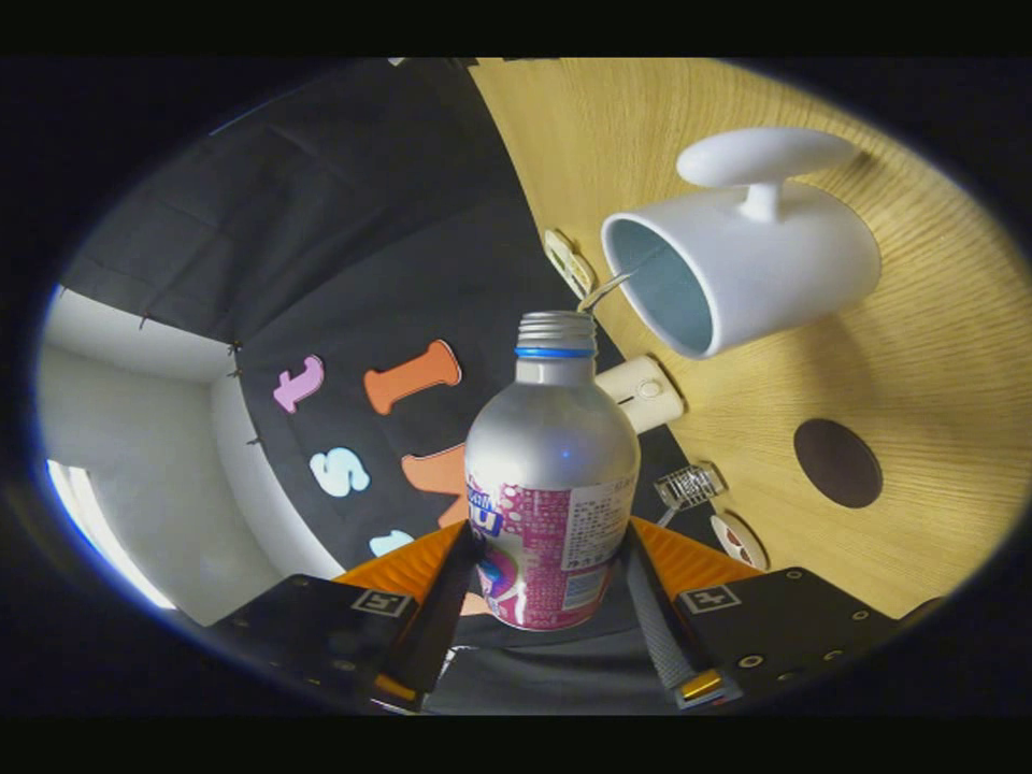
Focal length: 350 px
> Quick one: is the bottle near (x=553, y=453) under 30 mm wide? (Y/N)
N
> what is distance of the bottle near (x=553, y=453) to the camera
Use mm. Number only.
101
